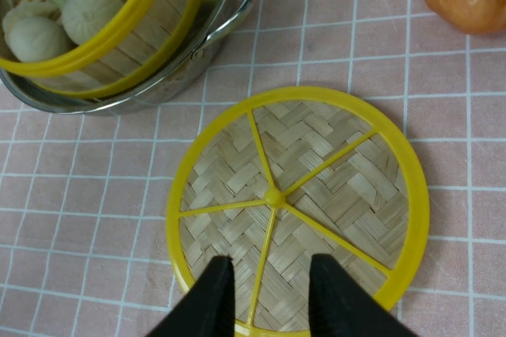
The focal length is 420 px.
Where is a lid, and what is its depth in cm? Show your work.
Pixel: (321, 186)
Edges: (167, 211), (429, 211)
Span in pixels = 429 - 167 = 262 px
Actual span ≈ 22.4 cm
Depth = focal length * actual span / span in pixels = 420 * 22.4 / 262 = 35.9 cm
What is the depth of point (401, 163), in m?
0.332
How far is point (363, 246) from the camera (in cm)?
31.9
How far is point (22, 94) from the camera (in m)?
0.410
